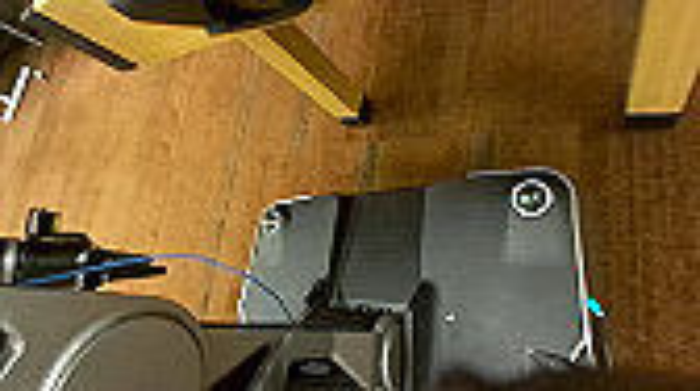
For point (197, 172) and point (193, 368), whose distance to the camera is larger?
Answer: point (197, 172)
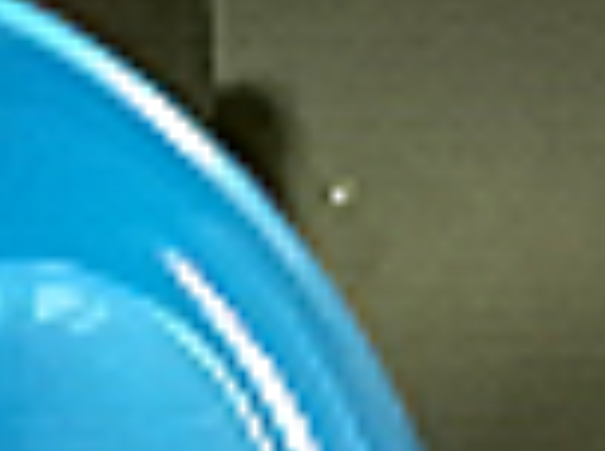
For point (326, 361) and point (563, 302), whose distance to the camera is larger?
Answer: point (563, 302)
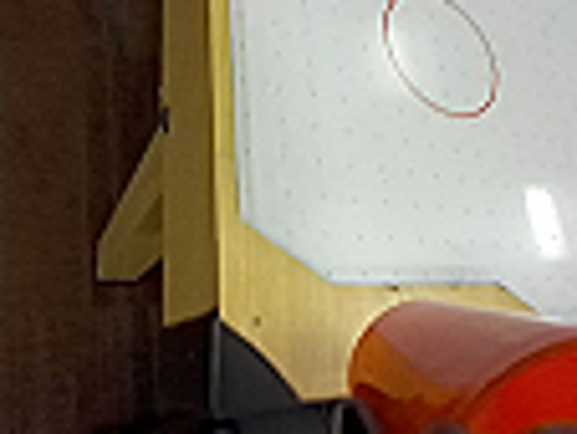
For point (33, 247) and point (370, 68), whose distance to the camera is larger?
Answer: point (33, 247)
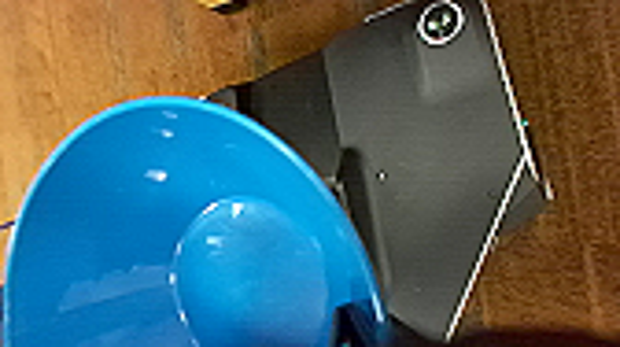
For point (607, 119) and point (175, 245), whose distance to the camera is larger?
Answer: point (607, 119)
